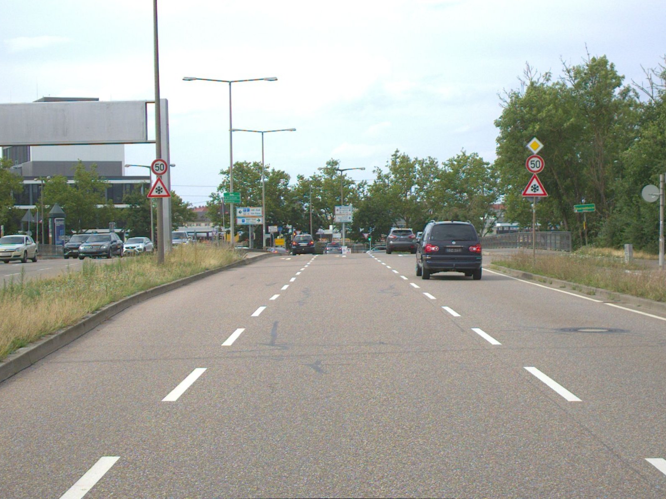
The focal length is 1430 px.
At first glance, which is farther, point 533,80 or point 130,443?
point 533,80

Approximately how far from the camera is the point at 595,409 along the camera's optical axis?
11.9 meters

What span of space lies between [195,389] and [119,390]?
70 centimetres

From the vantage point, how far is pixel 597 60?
75432 millimetres

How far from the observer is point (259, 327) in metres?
21.5

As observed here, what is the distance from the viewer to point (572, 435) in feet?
34.2

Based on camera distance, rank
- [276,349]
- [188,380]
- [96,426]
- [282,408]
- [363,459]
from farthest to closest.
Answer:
[276,349], [188,380], [282,408], [96,426], [363,459]

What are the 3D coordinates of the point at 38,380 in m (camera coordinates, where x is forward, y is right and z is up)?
(14.10, -2.91, -1.29)

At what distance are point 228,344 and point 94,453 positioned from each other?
29.4ft

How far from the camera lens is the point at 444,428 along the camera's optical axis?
1073cm

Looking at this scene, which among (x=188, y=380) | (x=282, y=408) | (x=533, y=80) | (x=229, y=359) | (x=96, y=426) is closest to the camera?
(x=96, y=426)

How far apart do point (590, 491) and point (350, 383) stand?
19.0 ft

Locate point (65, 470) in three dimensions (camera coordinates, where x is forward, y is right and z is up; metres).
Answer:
(8.91, -1.67, -1.37)

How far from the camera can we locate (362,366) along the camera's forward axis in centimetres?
1573

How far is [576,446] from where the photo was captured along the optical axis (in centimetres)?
989

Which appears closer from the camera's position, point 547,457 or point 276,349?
point 547,457

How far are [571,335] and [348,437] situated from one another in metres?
10.2

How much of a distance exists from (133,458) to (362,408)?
302 cm

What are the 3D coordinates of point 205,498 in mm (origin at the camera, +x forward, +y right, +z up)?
(8015, -718, -1389)

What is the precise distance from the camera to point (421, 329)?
69.7ft

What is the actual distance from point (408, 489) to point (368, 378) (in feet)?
19.4

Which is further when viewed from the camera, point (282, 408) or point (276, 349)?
point (276, 349)

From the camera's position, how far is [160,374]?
1462 centimetres
